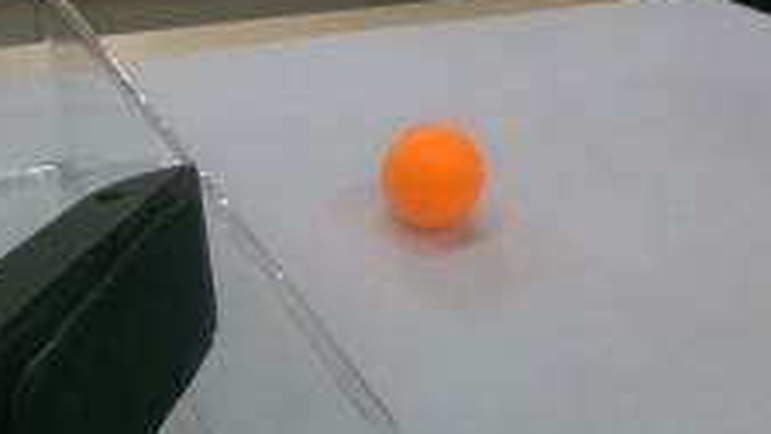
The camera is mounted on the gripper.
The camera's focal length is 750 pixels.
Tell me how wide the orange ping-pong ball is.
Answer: 38 mm
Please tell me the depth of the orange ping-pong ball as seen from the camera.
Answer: 280 mm
